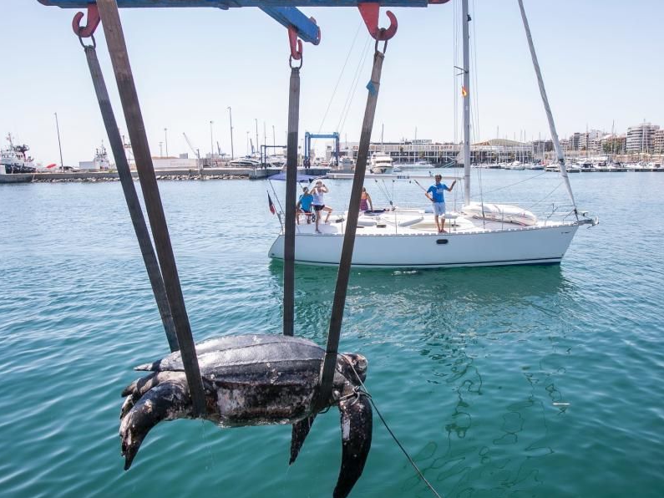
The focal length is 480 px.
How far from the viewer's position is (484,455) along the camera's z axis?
7.81 metres

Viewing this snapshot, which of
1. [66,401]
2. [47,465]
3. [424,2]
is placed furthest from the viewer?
[66,401]

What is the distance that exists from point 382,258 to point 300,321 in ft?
21.0

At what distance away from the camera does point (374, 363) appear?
38.3 ft

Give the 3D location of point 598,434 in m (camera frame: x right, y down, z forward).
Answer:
(4.71, 3.29, 8.18)

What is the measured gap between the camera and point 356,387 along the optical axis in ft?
16.1

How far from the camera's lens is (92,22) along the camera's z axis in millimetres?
5079

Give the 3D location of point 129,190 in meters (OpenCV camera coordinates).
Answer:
(-2.15, -0.62, 5.24)

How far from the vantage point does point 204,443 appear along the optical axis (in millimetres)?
8477

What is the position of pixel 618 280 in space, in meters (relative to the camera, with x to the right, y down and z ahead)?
(11.70, 1.29, 18.88)

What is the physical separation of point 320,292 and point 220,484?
37.7 ft

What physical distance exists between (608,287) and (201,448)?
1611 cm

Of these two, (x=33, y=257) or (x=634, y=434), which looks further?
(x=33, y=257)

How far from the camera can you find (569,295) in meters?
17.1

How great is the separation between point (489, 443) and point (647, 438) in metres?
2.75

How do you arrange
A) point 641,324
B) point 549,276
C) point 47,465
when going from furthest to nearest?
point 549,276 > point 641,324 > point 47,465

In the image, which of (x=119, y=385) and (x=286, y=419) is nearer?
(x=286, y=419)

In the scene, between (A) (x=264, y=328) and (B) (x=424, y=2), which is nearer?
(B) (x=424, y=2)

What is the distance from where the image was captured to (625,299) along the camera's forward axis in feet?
53.2

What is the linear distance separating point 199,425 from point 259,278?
39.3 ft

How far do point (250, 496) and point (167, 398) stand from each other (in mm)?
3475

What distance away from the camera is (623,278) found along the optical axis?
753 inches

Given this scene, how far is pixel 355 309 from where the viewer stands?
16.2 metres
